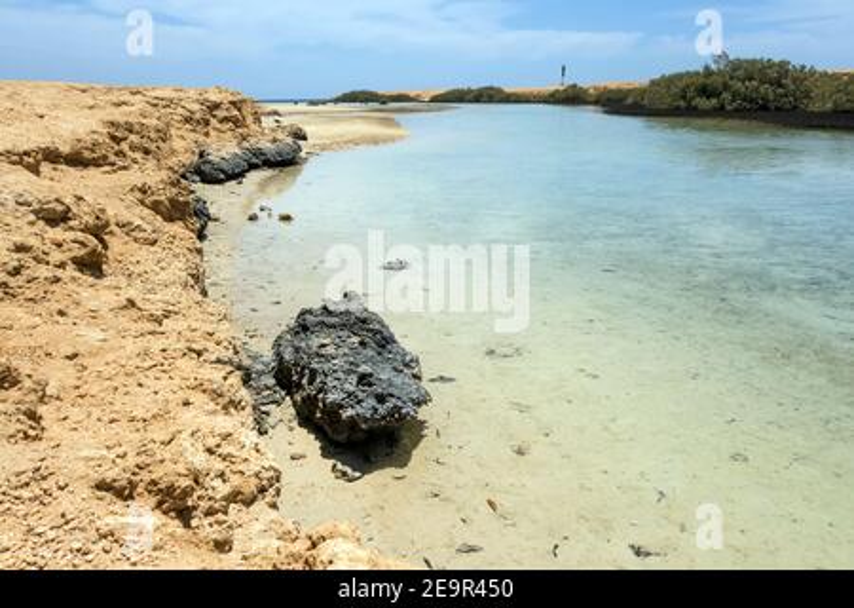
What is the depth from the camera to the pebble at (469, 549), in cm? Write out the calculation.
Edges: (456, 549), (483, 549)
Real span across the view: about 17.8 cm
Span in pixels = 483 - 456 = 27 px
Focal length: about 730 px
Distance = focal length * real span / span in pixels = 730 * 17.8 / 27 = 481.3 cm
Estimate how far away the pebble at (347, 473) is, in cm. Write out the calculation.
Edges: (331, 466), (362, 478)
Real span across the view: about 25.2 cm
Span in pixels = sqrt((362 - 331)^2 + (478 - 466)^2) = 33 px
Distance = focal length * real span / span in pixels = 730 * 25.2 / 33 = 557.5 cm
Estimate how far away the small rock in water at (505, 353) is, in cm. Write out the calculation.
Edges: (484, 353), (522, 351)
Real span across the view: about 41.1 cm
Span in pixels = sqrt((522 - 484)^2 + (353 - 351)^2) = 38 px
Distance = focal length * real span / span in pixels = 730 * 41.1 / 38 = 789.6 cm
